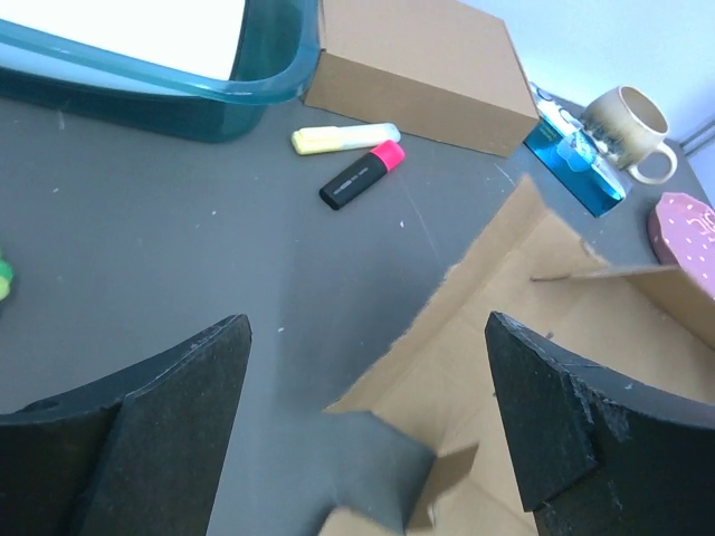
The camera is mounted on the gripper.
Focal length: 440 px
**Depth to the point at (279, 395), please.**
29.4 cm

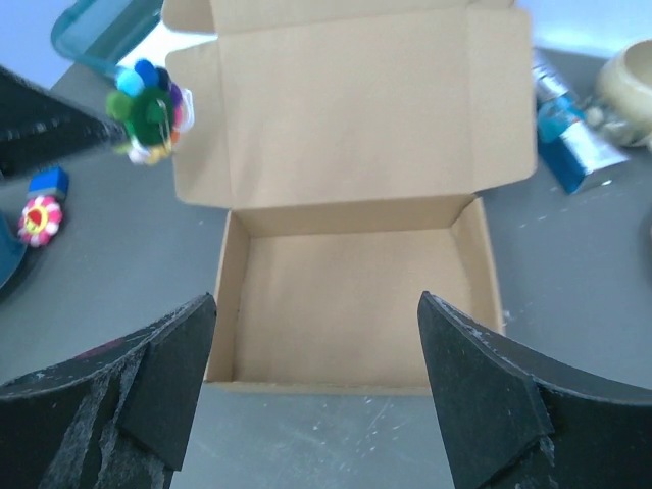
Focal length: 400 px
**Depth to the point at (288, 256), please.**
46.5 cm

